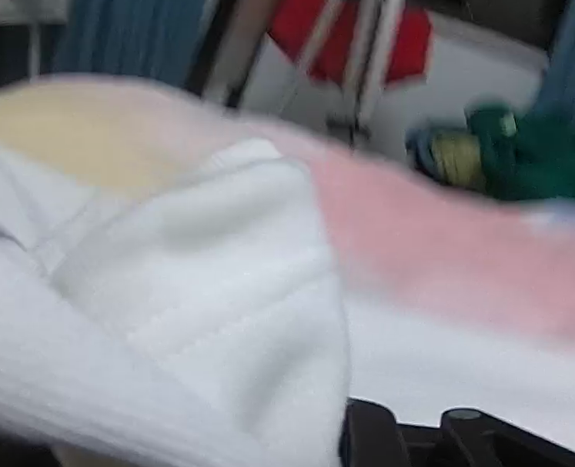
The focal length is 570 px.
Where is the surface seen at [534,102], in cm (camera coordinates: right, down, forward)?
(76.8, -40.6, 164.1)

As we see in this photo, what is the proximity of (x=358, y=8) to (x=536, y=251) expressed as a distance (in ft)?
3.210

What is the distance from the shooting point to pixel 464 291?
1.294 feet

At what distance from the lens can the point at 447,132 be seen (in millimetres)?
1546

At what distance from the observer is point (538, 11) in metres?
1.701

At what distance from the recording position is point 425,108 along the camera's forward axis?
1.749 meters

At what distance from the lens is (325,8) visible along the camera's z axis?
47.52 inches

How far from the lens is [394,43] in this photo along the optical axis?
1362 mm

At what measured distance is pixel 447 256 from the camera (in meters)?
0.442

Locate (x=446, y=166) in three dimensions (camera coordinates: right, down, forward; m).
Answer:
(0.420, -0.178, 1.482)

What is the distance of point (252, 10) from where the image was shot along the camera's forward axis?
119.4cm

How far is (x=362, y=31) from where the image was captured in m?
1.313

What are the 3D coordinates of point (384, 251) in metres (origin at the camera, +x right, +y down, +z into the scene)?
(0.071, 0.013, 0.420)
